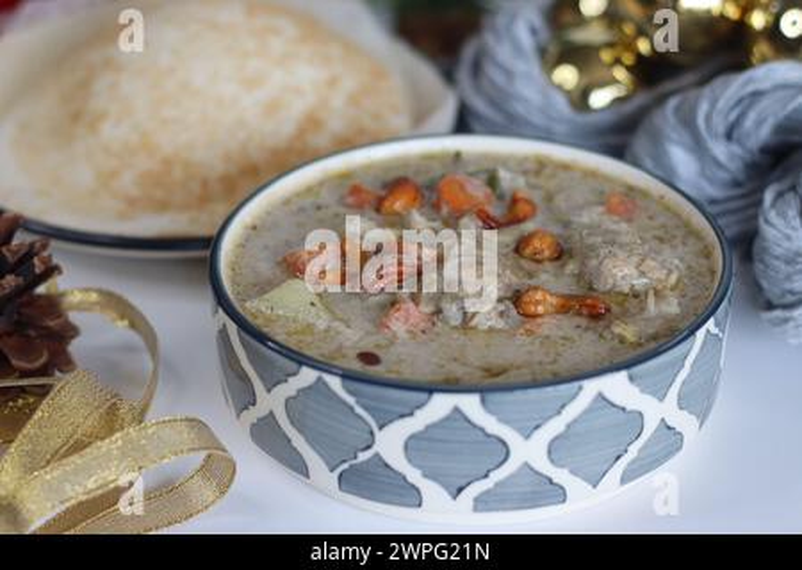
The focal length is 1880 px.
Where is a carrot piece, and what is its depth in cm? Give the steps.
Position in the image: (462, 195)
Endpoints: (437, 195), (492, 195)
Span in the image = 492 − 437 = 55 px
True span ≈ 1.9 cm
Depth = focal length × true span / span in the image = 1880 × 1.9 / 55 = 64.9 cm
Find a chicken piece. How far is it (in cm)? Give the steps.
Position in the image: (619, 257)
Endpoints: (574, 228), (671, 287)
Span in the image = √((671 − 574)² + (287 − 228)²) = 114 px
True span ≈ 3.5 cm
Depth = focal length × true span / span in the image = 1880 × 3.5 / 114 = 57.7 cm
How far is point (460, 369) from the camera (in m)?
0.55
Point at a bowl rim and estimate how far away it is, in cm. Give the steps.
Position in the image: (437, 387)
Endpoints: (212, 280), (729, 276)
Span in the image = √((729 − 212)² + (280 − 276)²) = 517 px
True span ≈ 15.5 cm
Depth = focal length × true span / span in the image = 1880 × 15.5 / 517 = 56.4 cm
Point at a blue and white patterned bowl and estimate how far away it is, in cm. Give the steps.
Position in the image: (469, 421)
Endpoints: (227, 385), (711, 399)
Span in the image = √((711 − 227)² + (399 − 385)²) = 484 px
True span ≈ 14.0 cm
Depth = focal length × true span / span in the image = 1880 × 14.0 / 484 = 54.4 cm
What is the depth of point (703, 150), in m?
0.67
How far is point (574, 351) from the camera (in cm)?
55.7
